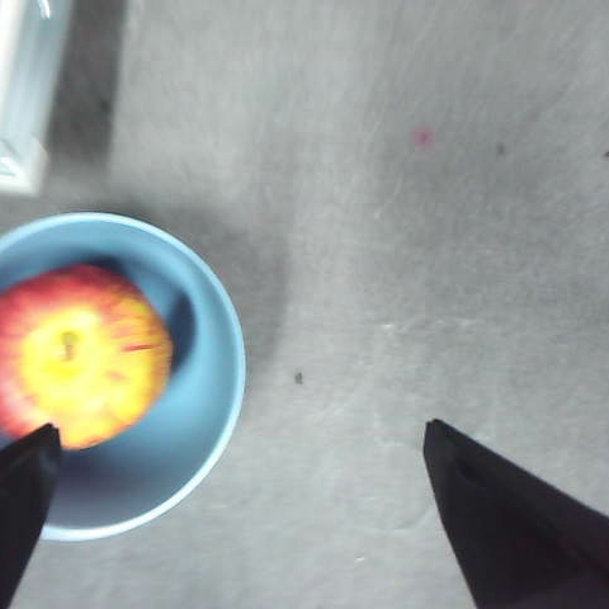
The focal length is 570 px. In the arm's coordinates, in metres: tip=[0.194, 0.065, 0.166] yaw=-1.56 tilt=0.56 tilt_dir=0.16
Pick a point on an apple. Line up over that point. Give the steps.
Apple: pixel (74, 354)
Where the gripper would land: (269, 422)
Error right in the picture ≈ -0.069 m
Error up in the picture ≈ 0.025 m
Picture right, in the arm's axes = (cos(yaw), sin(yaw)) = (cos(-1.56), sin(-1.56)) = (0.011, -1.000)
Picture up, in the arm's axes = (-sin(yaw), cos(yaw)) = (1.000, 0.011)
Move = error right × picture right + error up × picture up = -0.069 × (0.011, -1.000) + 0.025 × (1.000, 0.011) = (0.024, 0.069) m
Target = tip + move = (0.194, 0.065) + (0.024, 0.069) = (0.218, 0.134) m
Distance to move = √(0.024² + 0.069²) = 0.073 m
Lined up already (within 0.02 m)? 0.073 ≥ 0.02, so no
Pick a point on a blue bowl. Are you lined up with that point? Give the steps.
Blue bowl: pixel (196, 458)
Where the gripper would land: (269, 422)
Error right in the picture ≈ -0.025 m
Error up in the picture ≈ -0.013 m
Picture right, in the arm's axes = (cos(yaw), sin(yaw)) = (cos(-1.56), sin(-1.56)) = (0.011, -1.000)
Picture up, in the arm's axes = (-sin(yaw), cos(yaw)) = (1.000, 0.011)
Move = error right × picture right + error up × picture up = -0.025 × (0.011, -1.000) + (-0.013) × (1.000, 0.011) = (-0.013, 0.025) m
Target = tip + move = (0.194, 0.065) + (-0.013, 0.025) = (0.181, 0.090) m
Distance to move = √((-0.013)² + 0.025²) = 0.028 m
Lined up (within 0.02 m)? 0.028 ≥ 0.02, so no
